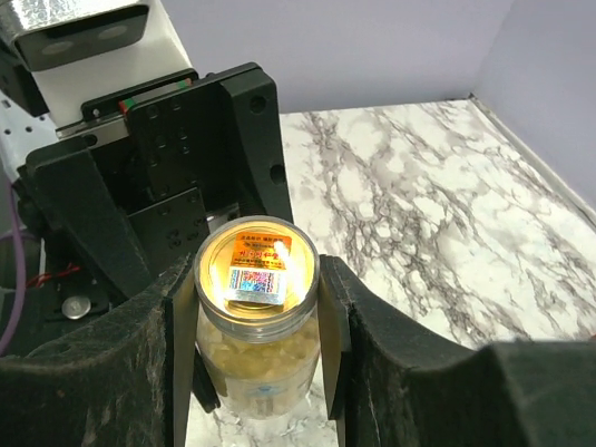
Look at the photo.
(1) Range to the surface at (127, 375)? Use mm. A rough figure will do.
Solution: 73
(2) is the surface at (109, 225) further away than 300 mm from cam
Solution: No
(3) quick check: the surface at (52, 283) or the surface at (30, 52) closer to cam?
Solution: surface at (30, 52)
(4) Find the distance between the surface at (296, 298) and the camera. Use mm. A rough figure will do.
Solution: 131
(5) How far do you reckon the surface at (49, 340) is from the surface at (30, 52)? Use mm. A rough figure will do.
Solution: 420
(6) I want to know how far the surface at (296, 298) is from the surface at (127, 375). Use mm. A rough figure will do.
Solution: 64
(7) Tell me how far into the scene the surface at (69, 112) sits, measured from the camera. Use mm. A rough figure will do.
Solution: 166
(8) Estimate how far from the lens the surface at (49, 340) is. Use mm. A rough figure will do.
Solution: 462
